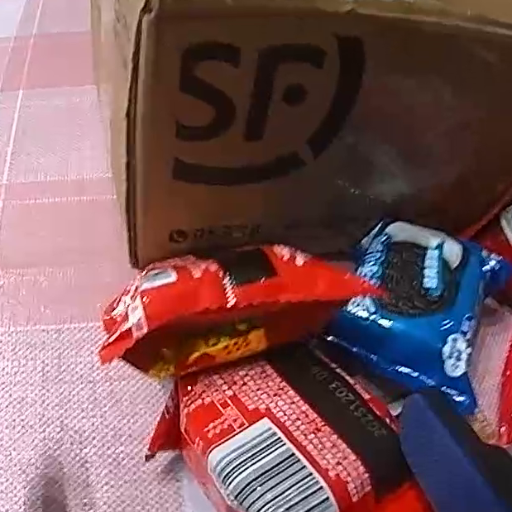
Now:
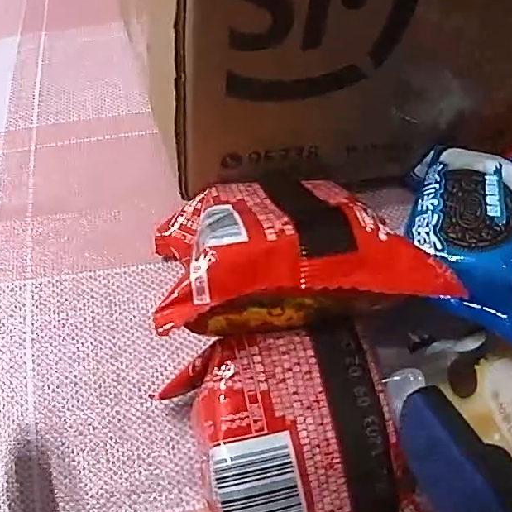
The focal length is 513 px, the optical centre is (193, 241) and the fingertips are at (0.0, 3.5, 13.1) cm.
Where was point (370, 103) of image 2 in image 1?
[311, 187]
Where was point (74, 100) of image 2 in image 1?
[44, 160]
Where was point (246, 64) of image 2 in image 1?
[191, 153]
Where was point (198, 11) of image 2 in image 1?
[147, 105]
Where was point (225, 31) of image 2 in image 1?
[171, 123]
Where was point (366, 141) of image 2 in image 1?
[307, 219]
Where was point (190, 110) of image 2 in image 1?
[139, 191]
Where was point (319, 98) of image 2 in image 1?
[261, 183]
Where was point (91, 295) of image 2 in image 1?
[43, 347]
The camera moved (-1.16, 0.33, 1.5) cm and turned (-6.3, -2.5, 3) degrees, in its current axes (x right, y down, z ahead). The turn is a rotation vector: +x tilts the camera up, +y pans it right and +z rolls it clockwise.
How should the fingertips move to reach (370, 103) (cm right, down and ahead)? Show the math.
Same point in image 1: (311, 187)
Lens distortion: too large to triangulate
Depth by eye ≈ 18.3 cm
Right of the camera ≈ 6.8 cm
Down from the camera ≈ -5.3 cm
Offset = (right, down, depth) - fingertips = (6.8, -5.3, 18.3) - (0.0, 3.5, 13.1) = (6.8, -8.8, 5.2) cm
If I closed now, would that point be between the fingertips? no
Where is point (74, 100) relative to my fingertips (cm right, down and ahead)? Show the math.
Same point in image 1: (44, 160)
Lens distortion: small
Corrected for the turn = (44, 160) rotated by (6.3, 2.5, -3) degrees = (59, 110)
Disparity in x = 59 - 74 = -15 px
Pixels from centre = 59 - 193 = -134 px
Depth = (focal length · move right - pixels from centre · move ahead) / disparity = (513 · (-1.16) - (-134) · 1.5) / (-15) = (-595.08 - (-201)) / (-15) = -394.08 / (-15) = 26.3 cm
Right of the camera ≈ -6.4 cm
Down from the camera ≈ -7.6 cm
Offset = (right, down, depth) - fingertips = (-6.4, -7.6, 26.3) - (0.0, 3.5, 13.1) = (-6.4, -11.1, 13.2) cm
If I closed now, would that point be between the fingertips? no
